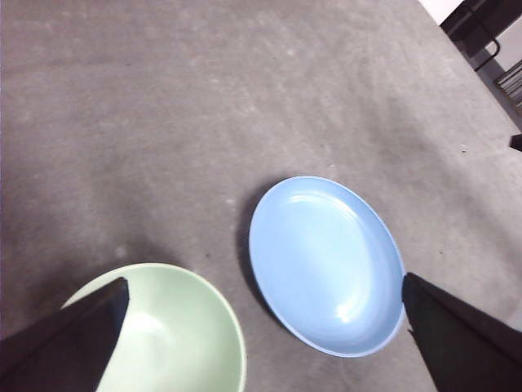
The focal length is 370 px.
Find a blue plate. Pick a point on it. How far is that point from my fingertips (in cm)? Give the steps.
Where the fingertips would meet: at (270, 285), depth ≈ 12.3 cm
Blue plate: at (327, 265), depth ≈ 41.7 cm
Ahead = object depth - fingertip depth = 41.7 - 12.3 = 29.4 cm
Right of the fingertips ≈ 6.7 cm
Down from the fingertips ≈ 4.8 cm
Total distance = sqrt(ahead^2 + right^2 + down^2) = sqrt(29.4^2 + 6.7^2 + 4.8^2) = 30.5 cm
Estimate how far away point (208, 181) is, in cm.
40.5
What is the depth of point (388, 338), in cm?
38.0
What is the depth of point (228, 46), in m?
0.529
